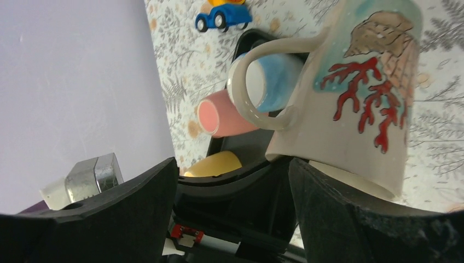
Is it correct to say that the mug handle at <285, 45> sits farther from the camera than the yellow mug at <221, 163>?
no
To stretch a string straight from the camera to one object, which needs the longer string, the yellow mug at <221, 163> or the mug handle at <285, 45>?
the yellow mug
